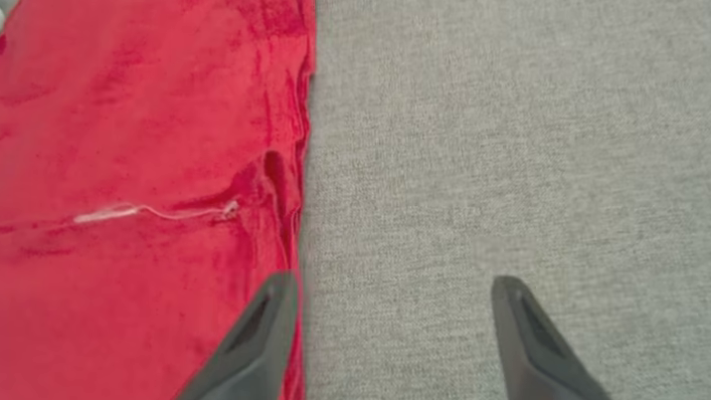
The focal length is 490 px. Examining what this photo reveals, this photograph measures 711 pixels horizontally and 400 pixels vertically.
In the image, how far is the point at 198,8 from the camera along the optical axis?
25.7cm

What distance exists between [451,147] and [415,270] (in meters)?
0.051

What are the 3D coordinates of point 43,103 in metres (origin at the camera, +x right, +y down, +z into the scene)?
(-0.148, -0.045, 0.241)

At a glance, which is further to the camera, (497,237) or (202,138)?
(202,138)

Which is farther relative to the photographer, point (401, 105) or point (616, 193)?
point (401, 105)

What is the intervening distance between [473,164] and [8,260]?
0.189m

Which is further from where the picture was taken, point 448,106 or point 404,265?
point 448,106

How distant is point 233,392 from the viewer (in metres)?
0.074

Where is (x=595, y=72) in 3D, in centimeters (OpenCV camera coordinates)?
(9.3, -5.0, 19.1)

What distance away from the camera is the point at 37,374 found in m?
0.170

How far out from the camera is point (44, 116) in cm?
23.7

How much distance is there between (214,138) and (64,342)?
9.5 centimetres

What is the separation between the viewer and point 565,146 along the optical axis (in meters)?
0.175

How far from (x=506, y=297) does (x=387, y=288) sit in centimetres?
7.0

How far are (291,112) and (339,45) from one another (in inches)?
1.90

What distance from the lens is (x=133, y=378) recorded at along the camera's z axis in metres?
0.160

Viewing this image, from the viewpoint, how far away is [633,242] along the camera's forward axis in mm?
152

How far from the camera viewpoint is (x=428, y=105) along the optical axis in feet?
0.650

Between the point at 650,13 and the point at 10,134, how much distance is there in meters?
0.292

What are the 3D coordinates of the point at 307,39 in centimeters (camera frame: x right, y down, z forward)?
(-2.1, -7.2, 22.8)

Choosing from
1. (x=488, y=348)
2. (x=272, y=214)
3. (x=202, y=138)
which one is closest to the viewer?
(x=488, y=348)

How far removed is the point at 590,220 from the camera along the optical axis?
0.519 ft

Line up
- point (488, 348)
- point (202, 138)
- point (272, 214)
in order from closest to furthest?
1. point (488, 348)
2. point (272, 214)
3. point (202, 138)
